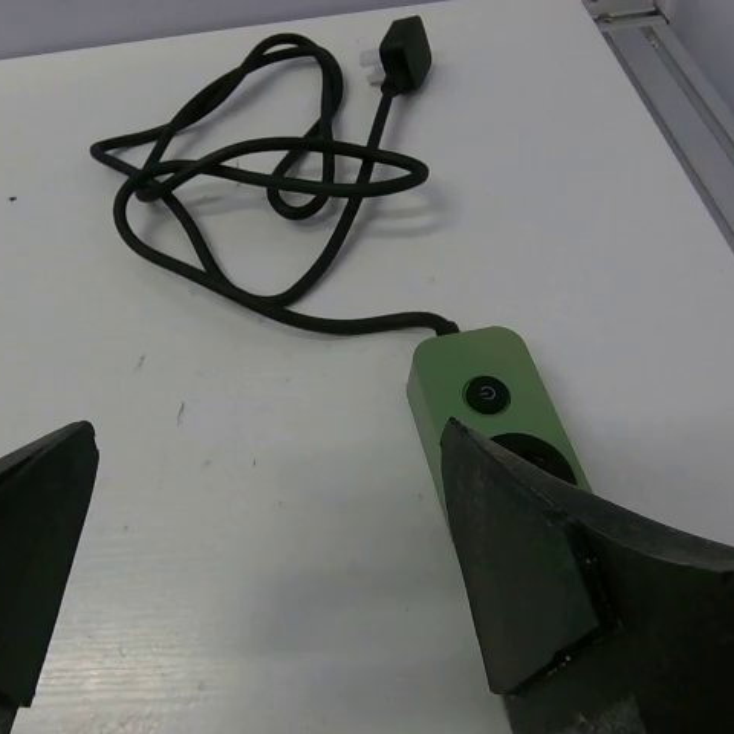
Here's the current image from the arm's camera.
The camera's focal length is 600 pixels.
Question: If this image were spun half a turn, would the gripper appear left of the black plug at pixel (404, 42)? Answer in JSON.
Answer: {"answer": "no"}

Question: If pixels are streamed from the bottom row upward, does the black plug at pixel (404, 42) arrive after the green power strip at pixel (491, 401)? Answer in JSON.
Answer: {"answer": "yes"}

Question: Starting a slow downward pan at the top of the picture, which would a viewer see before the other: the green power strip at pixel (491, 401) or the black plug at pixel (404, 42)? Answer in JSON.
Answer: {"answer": "the black plug"}

